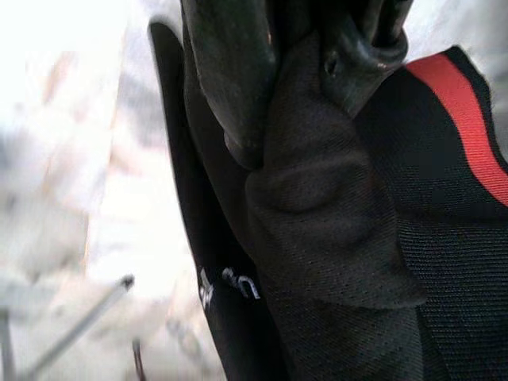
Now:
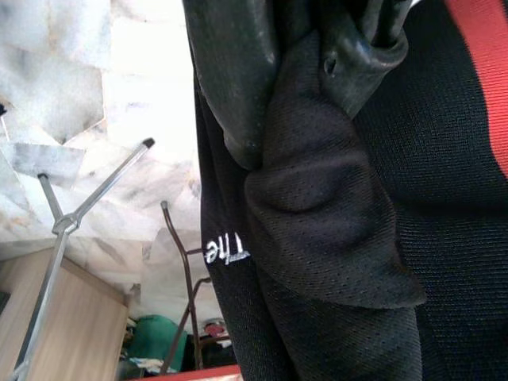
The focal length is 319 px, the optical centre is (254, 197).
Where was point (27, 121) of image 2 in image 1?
[0, 259]
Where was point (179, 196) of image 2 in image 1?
[154, 335]
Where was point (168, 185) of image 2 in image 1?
[143, 323]
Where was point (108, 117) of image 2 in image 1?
[88, 257]
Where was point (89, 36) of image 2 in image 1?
[83, 186]
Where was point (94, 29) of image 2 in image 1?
[89, 181]
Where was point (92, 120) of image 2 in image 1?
[71, 259]
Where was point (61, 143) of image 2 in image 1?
[32, 280]
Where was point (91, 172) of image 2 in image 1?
[60, 310]
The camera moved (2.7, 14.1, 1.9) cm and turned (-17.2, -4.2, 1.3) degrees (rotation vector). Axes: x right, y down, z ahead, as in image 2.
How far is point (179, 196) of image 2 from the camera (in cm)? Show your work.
Match in image 1: (154, 335)
Lens distortion: small
With the camera's turn undone = (154, 335) rotated by (17.2, 4.2, -1.3) degrees = (188, 232)
Parallax in y = 232 - 196 = 36 px
Pixels from centre = 232 - 197 = 35 px
Depth = (focal length * move down - pixels from centre * move ahead) / parallax = (319 * 14.1 - 35 * 1.9) / 36 = (4497.9 - 66.5) / 36 = 4431.4 / 36 = 123.1 cm
